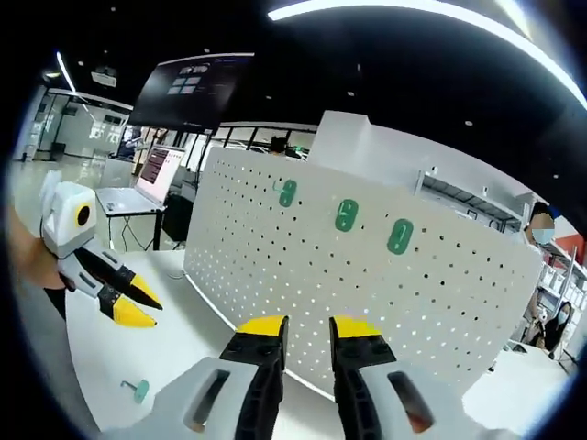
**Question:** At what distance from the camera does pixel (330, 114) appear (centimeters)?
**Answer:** The camera sees pixel (330, 114) at a depth of 280.1 centimeters.

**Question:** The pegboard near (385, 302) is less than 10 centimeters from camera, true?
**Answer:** No.

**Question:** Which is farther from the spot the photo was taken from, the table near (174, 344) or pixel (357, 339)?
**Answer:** Between the table near (174, 344) and pixel (357, 339), the more distant from the lens is the table near (174, 344).

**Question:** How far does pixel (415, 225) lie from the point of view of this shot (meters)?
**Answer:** Pixel (415, 225) appears at a camera distance of 0.214 meters.

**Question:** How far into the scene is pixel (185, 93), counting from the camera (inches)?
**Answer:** Looking through the camera, pixel (185, 93) is about 19.7 inches away.

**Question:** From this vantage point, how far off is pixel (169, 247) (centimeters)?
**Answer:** Measured from the camera, pixel (169, 247) is 196.0 centimeters away.

